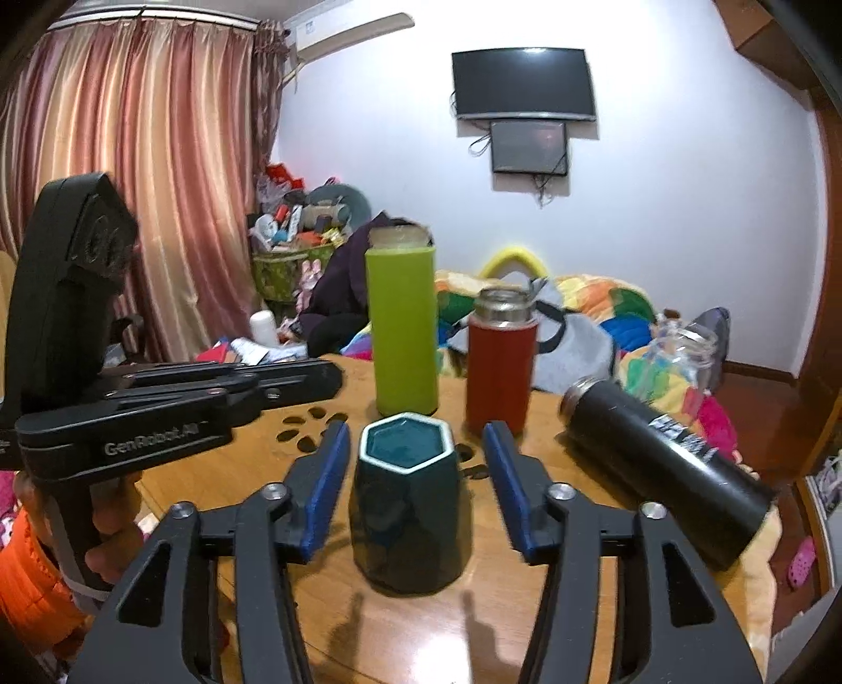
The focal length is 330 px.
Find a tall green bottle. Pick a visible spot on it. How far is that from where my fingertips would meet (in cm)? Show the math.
Where the fingertips would meet: pixel (415, 439), depth ≈ 12.9 cm
Tall green bottle: pixel (401, 257), depth ≈ 26.2 cm
Ahead = object depth - fingertip depth = 26.2 - 12.9 = 13.3 cm
Right of the fingertips ≈ -1.0 cm
Down from the fingertips ≈ -11.3 cm
Total distance = √(ahead² + right² + down²) = √(13.3² + (-1.0)² + (-11.3)²) = 17.5 cm
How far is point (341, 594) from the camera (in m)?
0.148
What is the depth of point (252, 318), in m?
1.014
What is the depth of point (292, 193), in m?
1.918
